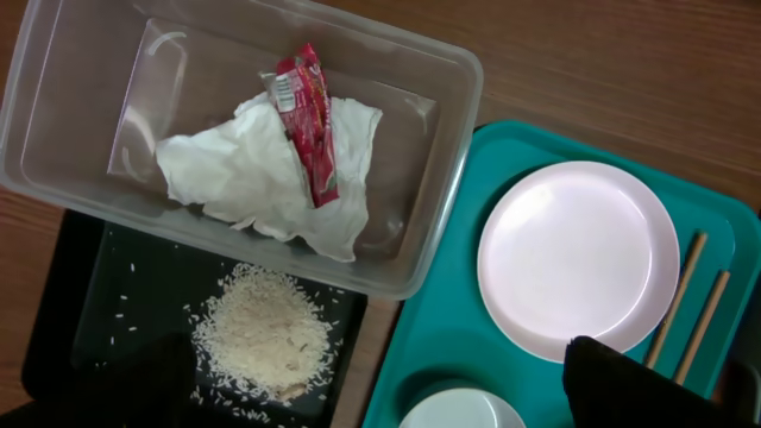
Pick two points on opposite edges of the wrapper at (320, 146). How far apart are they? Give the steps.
Real size ≈ 13.2 cm
Endpoints: (286, 57), (339, 196)
Size in the image = √((339 − 286)² + (196 − 57)²) = 149 px
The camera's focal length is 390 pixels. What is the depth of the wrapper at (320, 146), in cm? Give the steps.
Distance from the camera = focal length × real size / size in the image = 390 × 13.2 / 149 = 34.6 cm
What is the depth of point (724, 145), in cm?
37.4
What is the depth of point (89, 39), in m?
0.308
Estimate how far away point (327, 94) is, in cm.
36.2
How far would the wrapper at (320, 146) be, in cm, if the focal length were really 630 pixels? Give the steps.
Distance from the camera = focal length × real size / size in the image = 630 × 13.2 / 149 = 55.8 cm
